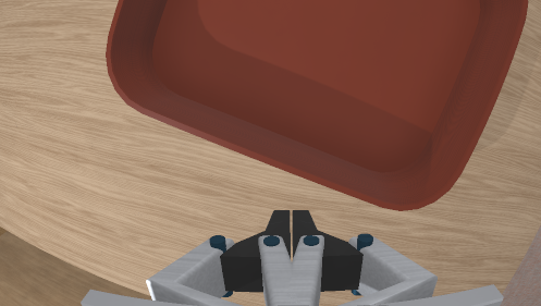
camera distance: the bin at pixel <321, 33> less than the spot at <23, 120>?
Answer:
yep
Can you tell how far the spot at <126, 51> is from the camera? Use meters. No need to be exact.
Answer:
roughly 0.25 m
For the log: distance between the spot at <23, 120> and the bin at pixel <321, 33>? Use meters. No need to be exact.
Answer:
roughly 0.42 m
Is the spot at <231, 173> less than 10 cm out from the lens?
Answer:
nope
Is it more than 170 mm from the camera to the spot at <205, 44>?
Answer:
yep
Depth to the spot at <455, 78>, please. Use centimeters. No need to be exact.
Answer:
roughly 26 cm
